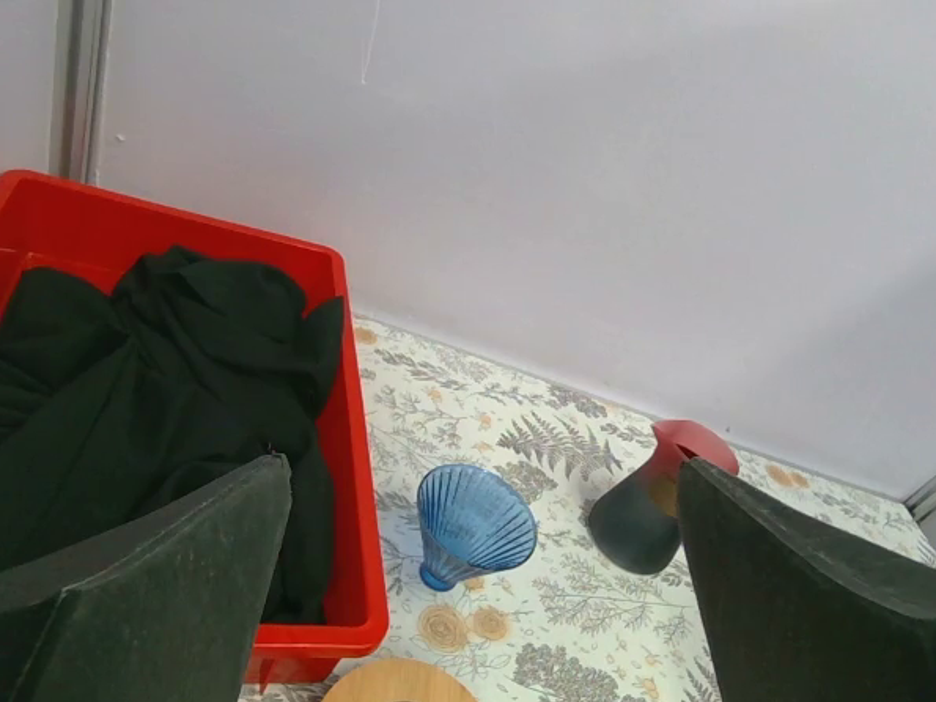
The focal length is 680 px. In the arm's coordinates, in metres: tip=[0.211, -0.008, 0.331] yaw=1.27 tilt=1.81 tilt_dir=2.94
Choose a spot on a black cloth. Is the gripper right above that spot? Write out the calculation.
Black cloth: at (131, 389)
Going straight down, the gripper lands: below the picture
Gap right in the picture ≈ -0.157 m
Gap up in the picture ≈ 0.241 m
Picture right, in the arm's axes = (cos(yaw), sin(yaw)) = (cos(1.27), sin(1.27)) = (0.296, 0.955)
Picture up, in the arm's axes = (-sin(yaw), cos(yaw)) = (-0.955, 0.296)
Move = gap right × picture right + gap up × picture up = -0.157 × (0.296, 0.955) + 0.241 × (-0.955, 0.296) = (-0.277, -0.079) m
Goal = tip + move = (0.211, -0.008) + (-0.277, -0.079) = (-0.066, -0.087) m
Length of the move = √((-0.277)² + (-0.079)²) = 0.288 m
Lined up (within 0.02 m)? 0.288 ≥ 0.02, so no
